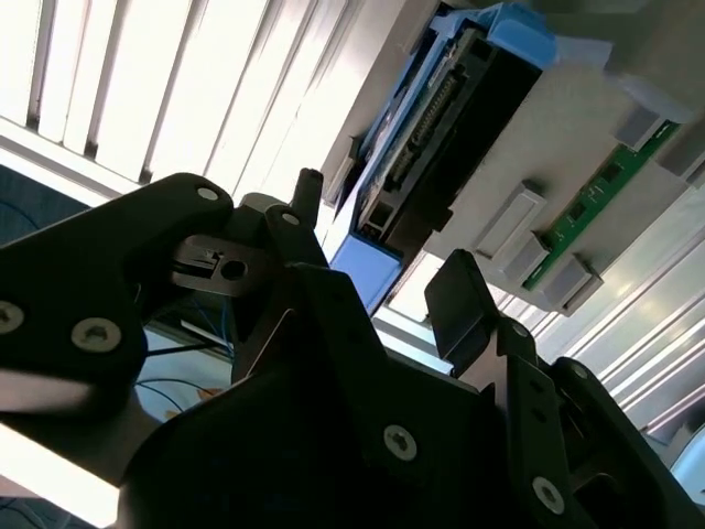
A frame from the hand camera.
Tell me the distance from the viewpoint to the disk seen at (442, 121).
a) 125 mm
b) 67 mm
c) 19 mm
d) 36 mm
a)
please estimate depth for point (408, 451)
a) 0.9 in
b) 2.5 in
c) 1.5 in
b)
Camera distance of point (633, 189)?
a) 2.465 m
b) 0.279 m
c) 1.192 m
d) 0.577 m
b)
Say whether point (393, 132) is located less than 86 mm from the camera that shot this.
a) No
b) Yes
a)
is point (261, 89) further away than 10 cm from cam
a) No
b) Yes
b)
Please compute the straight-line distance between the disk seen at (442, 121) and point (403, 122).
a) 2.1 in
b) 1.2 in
b)
